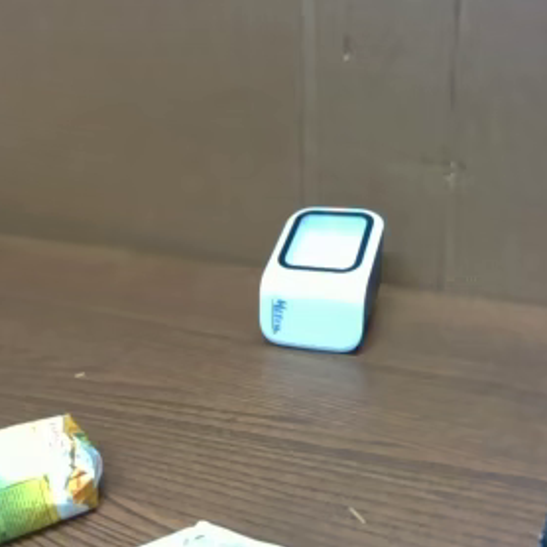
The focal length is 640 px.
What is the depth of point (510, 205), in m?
0.57
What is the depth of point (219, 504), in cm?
37.9
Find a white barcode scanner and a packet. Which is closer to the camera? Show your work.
White barcode scanner: at (319, 280), depth: about 52.3 cm
Packet: at (0, 483), depth: about 34.8 cm
Compare the depths: 34.8 < 52.3
Closer to the camera: packet
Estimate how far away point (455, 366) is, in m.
0.50
